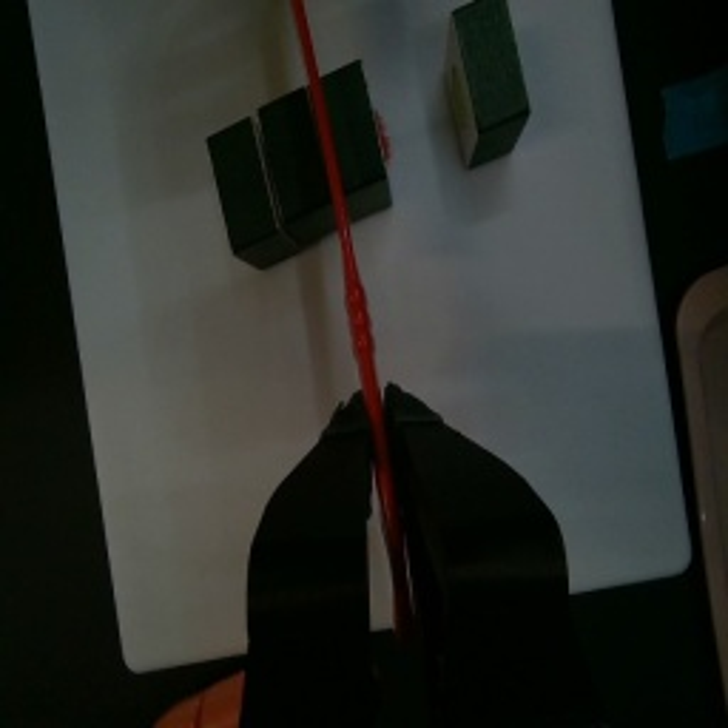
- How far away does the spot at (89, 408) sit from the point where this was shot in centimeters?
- 22.0 cm
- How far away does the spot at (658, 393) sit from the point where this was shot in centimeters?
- 19.4 cm
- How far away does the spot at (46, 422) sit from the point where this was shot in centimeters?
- 22.3 cm
